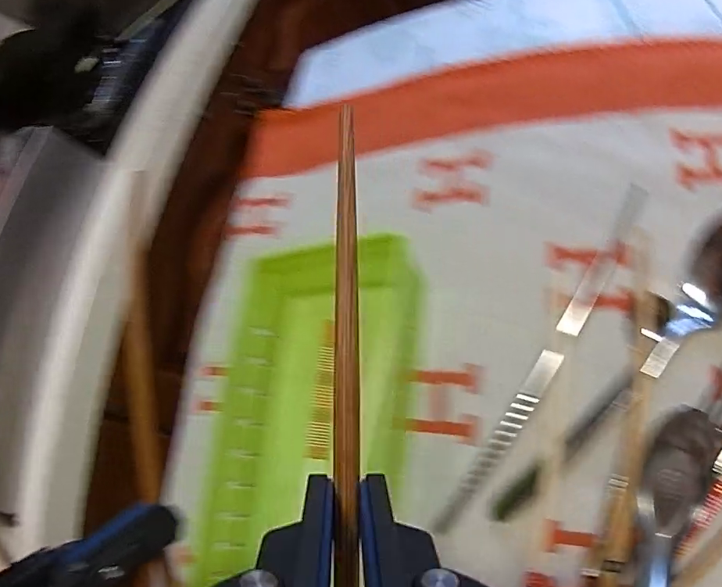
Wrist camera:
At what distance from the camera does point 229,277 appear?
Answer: About 39.0 cm.
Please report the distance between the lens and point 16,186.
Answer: About 34.5 cm.
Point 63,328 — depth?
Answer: About 34.8 cm.
